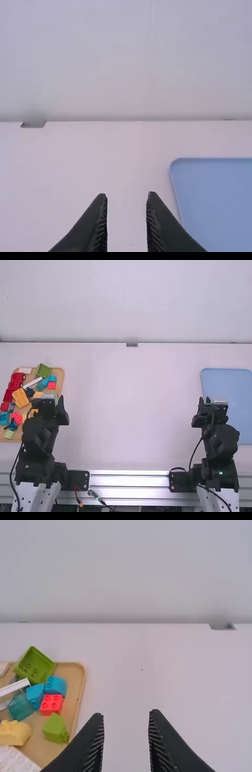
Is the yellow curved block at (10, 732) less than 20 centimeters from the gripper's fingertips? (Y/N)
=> N.
